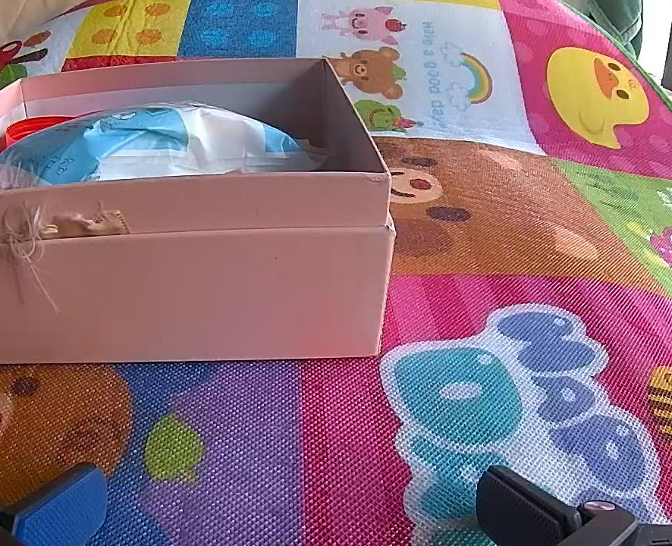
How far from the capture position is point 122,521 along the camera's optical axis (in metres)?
0.132

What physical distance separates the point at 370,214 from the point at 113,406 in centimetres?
10.1

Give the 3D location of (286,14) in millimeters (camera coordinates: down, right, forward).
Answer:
(-235, -41, 473)

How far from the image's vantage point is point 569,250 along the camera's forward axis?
0.274 meters

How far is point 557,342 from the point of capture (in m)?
0.207

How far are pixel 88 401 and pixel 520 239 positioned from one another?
21.4 centimetres

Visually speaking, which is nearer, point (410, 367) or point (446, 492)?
point (446, 492)

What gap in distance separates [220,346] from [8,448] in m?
0.078

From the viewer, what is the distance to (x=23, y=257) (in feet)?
0.508

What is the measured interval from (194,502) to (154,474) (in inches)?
0.62

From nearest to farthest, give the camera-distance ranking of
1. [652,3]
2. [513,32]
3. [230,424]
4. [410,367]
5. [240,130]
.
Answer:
[230,424], [410,367], [240,130], [513,32], [652,3]

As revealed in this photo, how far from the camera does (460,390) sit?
0.184 m

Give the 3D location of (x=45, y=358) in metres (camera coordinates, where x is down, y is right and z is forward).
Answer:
(0.028, -0.101, 0.177)

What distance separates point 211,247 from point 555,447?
0.123m

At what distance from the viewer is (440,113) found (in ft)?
1.454

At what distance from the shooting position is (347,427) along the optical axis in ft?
0.551

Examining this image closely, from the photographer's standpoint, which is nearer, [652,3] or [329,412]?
[329,412]

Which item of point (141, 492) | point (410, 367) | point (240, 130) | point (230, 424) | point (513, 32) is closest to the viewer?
point (141, 492)

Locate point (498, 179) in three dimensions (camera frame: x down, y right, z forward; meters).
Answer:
(-0.060, 0.103, 0.345)

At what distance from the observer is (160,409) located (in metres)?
0.168

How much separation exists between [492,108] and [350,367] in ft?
1.116

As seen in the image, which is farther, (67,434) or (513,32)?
(513,32)

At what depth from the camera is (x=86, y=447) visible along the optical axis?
0.153 m
